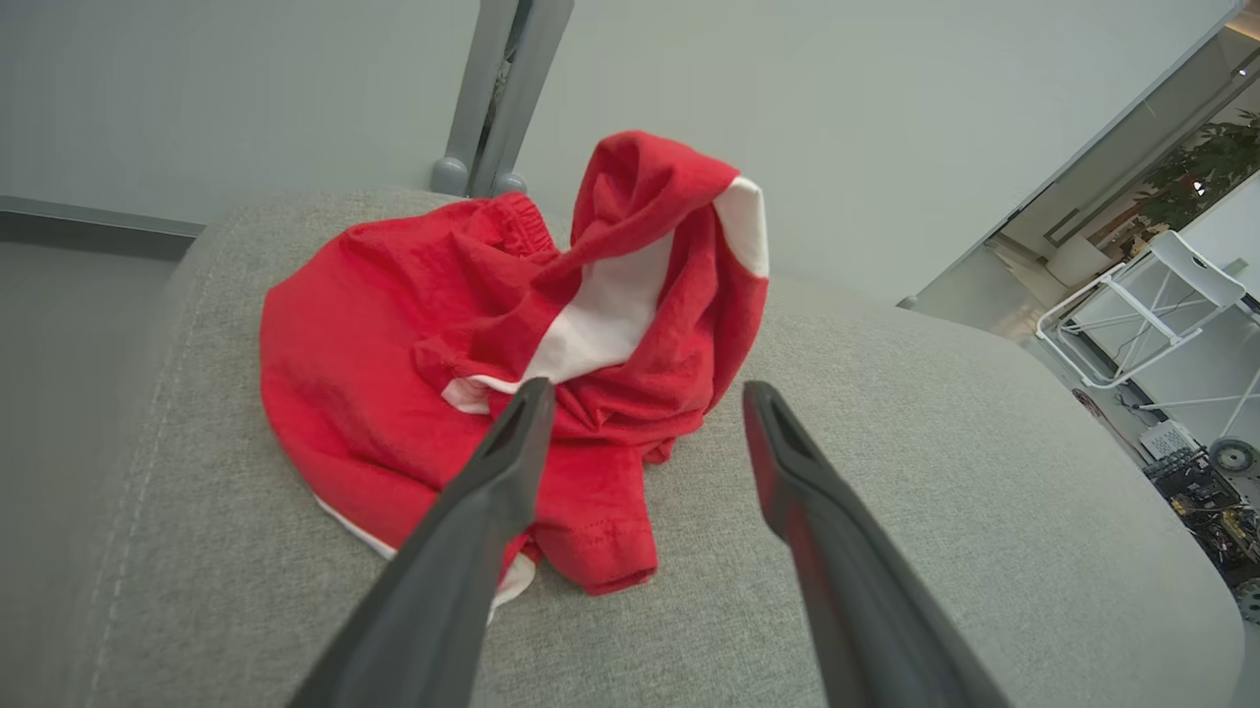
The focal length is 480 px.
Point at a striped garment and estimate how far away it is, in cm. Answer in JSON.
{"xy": [395, 393], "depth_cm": 17.8}
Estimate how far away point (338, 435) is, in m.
0.171
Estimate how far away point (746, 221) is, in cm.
14.9
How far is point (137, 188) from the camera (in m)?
0.475
